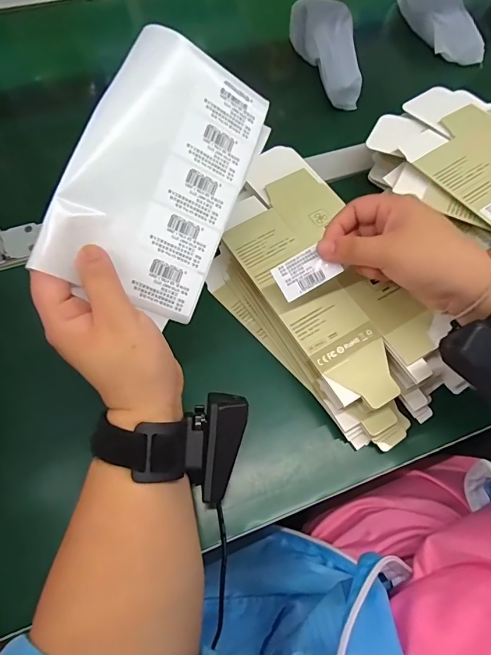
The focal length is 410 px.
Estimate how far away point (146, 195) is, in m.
0.261
